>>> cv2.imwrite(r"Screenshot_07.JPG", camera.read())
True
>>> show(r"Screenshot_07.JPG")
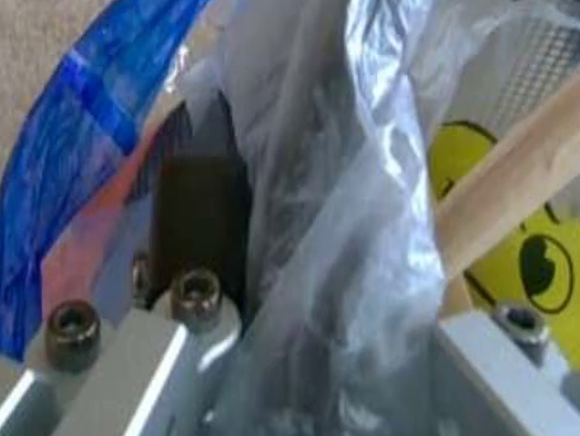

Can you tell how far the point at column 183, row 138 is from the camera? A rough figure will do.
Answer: around 155 mm
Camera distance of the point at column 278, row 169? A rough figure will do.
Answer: around 129 mm
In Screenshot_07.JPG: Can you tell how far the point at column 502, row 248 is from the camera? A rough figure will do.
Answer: around 265 mm
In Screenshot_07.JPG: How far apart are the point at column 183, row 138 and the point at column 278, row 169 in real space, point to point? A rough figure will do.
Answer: around 36 mm
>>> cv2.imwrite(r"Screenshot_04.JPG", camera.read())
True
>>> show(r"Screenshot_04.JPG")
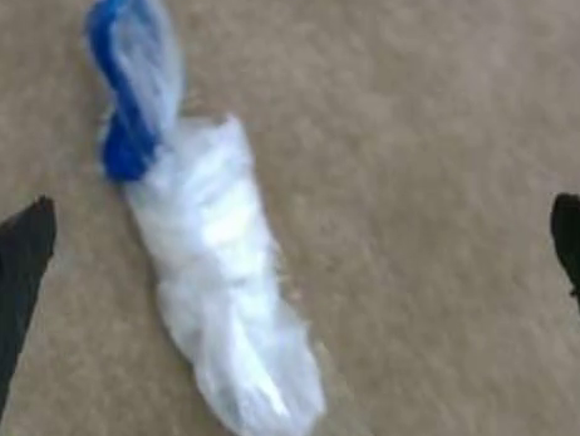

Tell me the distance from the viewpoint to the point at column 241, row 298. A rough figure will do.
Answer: around 267 mm
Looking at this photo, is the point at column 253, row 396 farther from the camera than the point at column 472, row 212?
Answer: no
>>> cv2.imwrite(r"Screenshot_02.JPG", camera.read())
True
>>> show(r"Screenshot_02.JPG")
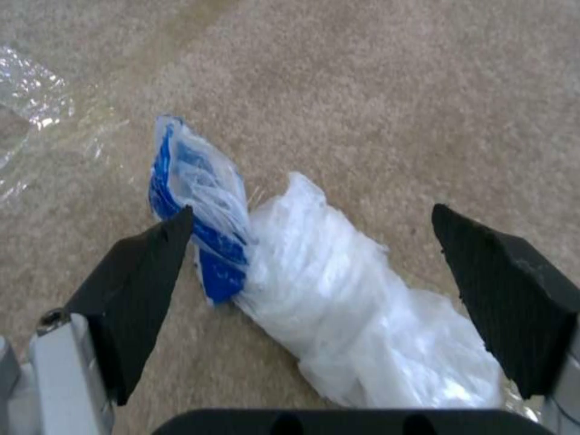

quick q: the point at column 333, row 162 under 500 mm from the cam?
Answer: yes
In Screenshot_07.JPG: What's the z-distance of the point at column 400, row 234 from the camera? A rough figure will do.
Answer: around 115 mm
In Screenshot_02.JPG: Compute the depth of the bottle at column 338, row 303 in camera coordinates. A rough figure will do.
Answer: around 127 mm
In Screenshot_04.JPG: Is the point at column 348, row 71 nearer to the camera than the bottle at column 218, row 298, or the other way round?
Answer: the bottle at column 218, row 298
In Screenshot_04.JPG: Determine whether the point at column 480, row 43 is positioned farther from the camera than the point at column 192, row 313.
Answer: yes
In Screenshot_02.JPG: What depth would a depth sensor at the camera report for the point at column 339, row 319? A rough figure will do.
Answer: around 127 mm
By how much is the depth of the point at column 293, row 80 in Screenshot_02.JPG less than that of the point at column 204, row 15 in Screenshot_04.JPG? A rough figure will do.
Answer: 68 mm
